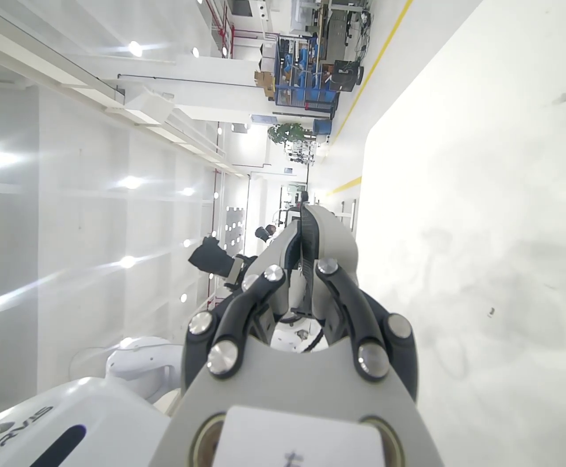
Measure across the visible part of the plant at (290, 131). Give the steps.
True span ≈ 105.4 cm
Opposite edges: (268, 135), (305, 130)
Span in pixels = sqrt((305 - 268)^2 + (135 - 130)^2) = 37 px
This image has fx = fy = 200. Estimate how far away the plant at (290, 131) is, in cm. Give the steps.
Depth = focal length * true span / span in pixels = 200 * 105.4 / 37 = 569.7 cm
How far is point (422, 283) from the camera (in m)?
0.316
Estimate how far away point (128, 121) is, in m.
4.400
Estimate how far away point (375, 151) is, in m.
0.571
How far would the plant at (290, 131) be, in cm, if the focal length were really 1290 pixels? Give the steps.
Depth = focal length * true span / span in pixels = 1290 * 105.4 / 37 = 3674.8 cm
